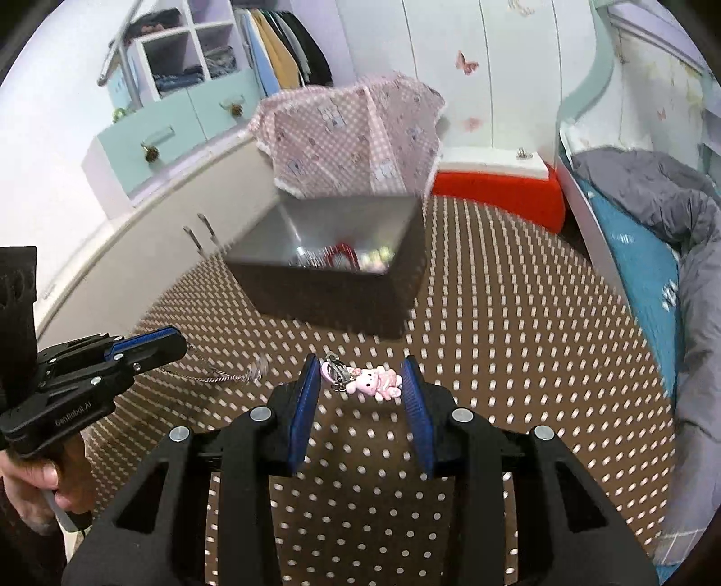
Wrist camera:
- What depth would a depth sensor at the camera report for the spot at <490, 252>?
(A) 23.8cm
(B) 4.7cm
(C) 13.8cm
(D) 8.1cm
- (A)
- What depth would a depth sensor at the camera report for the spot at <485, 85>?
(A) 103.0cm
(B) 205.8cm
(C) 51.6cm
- (A)
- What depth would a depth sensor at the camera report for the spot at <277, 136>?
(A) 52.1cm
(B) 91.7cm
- (B)
